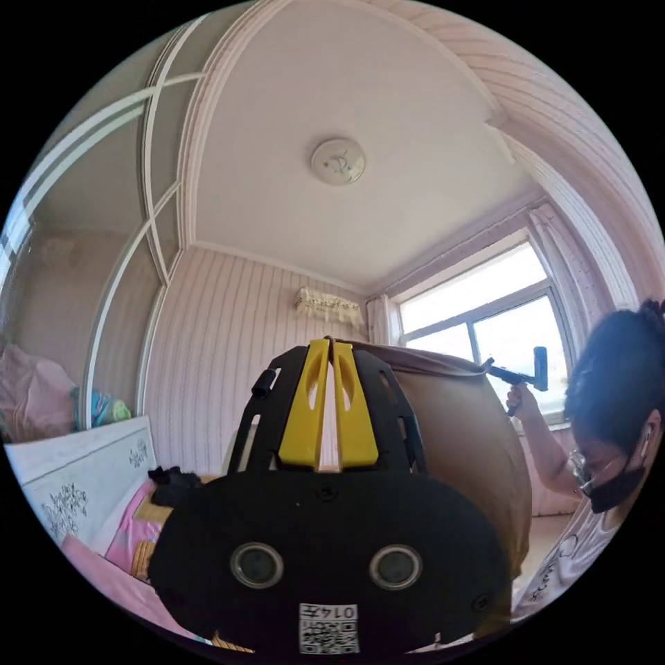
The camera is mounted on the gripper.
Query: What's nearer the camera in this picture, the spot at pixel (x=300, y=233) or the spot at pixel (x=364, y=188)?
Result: the spot at pixel (x=364, y=188)
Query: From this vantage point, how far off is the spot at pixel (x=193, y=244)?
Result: ~1.71 m
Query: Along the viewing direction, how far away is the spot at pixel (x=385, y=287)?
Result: ~2.71 m
